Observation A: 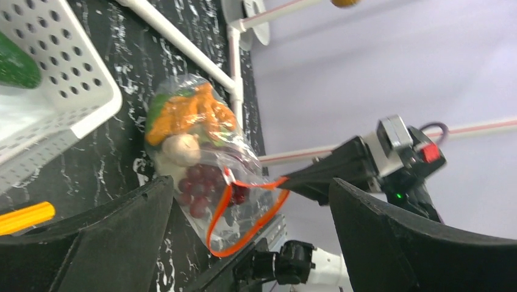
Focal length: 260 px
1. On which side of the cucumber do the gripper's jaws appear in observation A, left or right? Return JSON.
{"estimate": "right"}
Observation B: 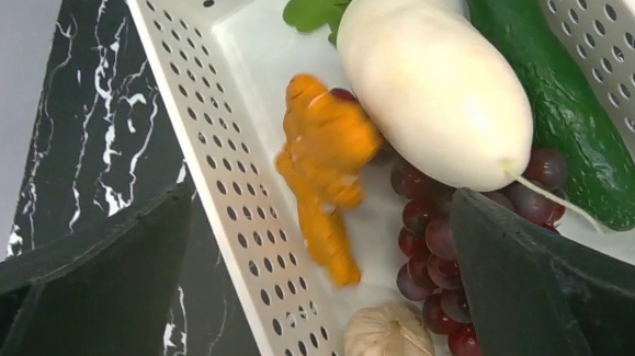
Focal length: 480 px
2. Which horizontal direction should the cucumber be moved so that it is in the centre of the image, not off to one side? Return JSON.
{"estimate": "left"}
